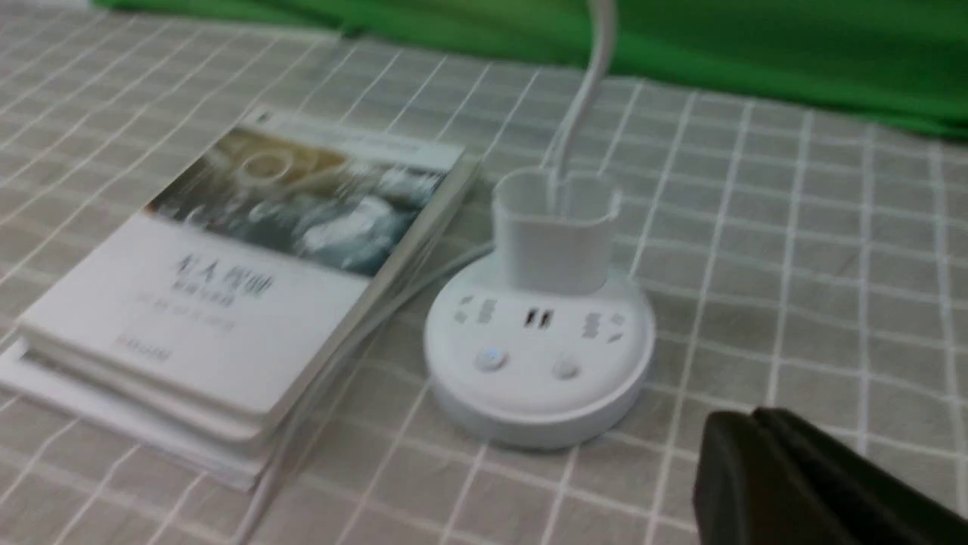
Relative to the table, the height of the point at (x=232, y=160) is 36 mm.
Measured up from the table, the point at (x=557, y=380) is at 30 mm.
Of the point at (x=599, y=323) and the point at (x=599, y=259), the point at (x=599, y=323) is lower.
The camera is 343 mm above the table.
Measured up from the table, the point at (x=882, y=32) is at 67 mm.
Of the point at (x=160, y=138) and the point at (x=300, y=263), the point at (x=160, y=138) is lower.
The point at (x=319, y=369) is 24 mm above the table.
